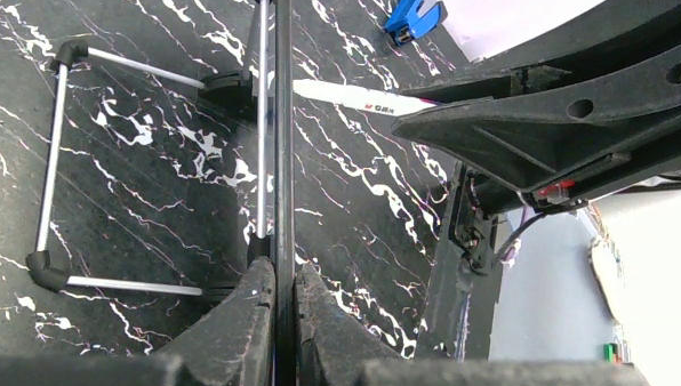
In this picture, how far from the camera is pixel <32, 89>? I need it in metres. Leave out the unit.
0.279
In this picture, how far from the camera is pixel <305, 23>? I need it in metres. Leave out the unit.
0.507
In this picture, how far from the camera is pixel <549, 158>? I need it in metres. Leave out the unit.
0.245
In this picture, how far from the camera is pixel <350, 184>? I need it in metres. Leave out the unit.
0.478
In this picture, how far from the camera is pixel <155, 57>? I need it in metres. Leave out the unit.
0.354
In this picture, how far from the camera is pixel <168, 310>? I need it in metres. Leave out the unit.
0.300
